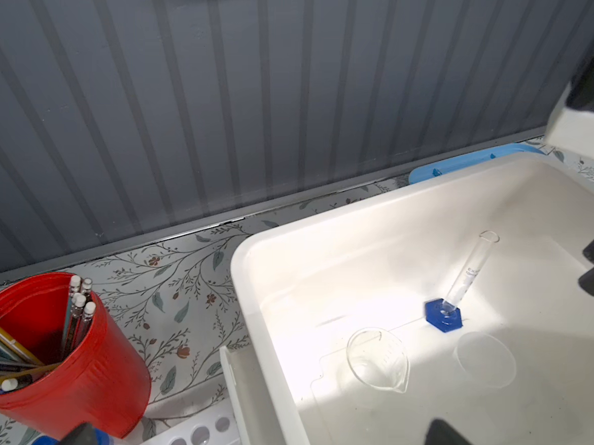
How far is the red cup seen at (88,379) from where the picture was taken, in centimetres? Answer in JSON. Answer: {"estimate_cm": 25.0}
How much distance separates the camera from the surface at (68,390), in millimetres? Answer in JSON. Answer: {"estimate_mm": 237}
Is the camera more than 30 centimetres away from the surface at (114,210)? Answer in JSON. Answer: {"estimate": true}
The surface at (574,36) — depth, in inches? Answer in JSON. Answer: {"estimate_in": 24.4}
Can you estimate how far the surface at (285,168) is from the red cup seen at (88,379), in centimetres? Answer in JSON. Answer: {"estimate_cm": 40.5}
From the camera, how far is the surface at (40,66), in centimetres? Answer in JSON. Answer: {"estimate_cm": 34.7}
